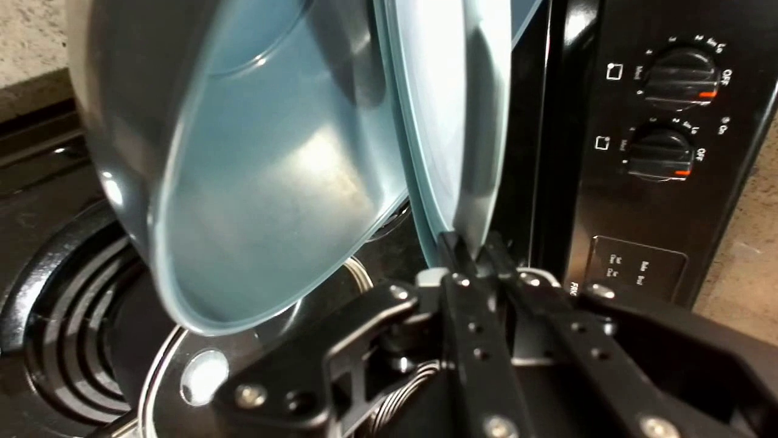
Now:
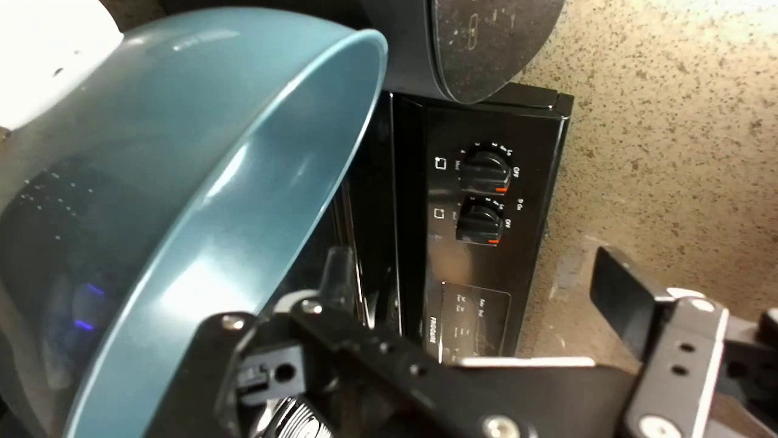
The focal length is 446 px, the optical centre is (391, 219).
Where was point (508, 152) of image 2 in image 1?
[718, 47]
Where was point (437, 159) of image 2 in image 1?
[611, 66]
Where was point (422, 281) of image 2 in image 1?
[564, 238]
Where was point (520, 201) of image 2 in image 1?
[725, 120]
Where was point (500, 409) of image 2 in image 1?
on the gripper
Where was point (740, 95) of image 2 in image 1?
out of view
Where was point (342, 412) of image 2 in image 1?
on the gripper
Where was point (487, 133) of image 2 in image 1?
[689, 21]
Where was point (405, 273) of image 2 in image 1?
[543, 229]
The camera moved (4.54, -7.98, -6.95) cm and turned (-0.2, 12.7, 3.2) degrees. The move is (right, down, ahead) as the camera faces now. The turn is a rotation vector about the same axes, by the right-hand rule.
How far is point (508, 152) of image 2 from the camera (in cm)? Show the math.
Same point in image 1: (718, 47)
Lens distortion: small
With the camera's turn undone = (718, 47) rotated by (0.2, -12.7, -3.2) degrees = (577, 52)
Parallax in y = 52 - 152 = -100 px
Pixels from centre = 52 - 219 = -167 px
Depth = (focal length · move down - pixels from centre · move ahead) / parallax = (446 · (-7.98) - (-167) · (-6.95)) / (-100) = (-3559.08 - 1160.65) / (-100) = -4719.73 / (-100) = 47.2 cm
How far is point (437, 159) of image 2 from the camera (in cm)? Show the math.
Same point in image 1: (611, 66)
Lens distortion: small
With the camera's turn undone = (611, 66) rotated by (0.2, -12.7, -3.2) degrees = (491, 67)
Parallax in y = 67 - 159 = -92 px
Pixels from centre = 67 - 219 = -152 px
Depth = (focal length · move down - pixels from centre · move ahead) / parallax = (446 · (-7.98) - (-152) · (-6.95)) / (-92) = (-3559.08 - 1056.4) / (-92) = -4615.48 / (-92) = 50.2 cm
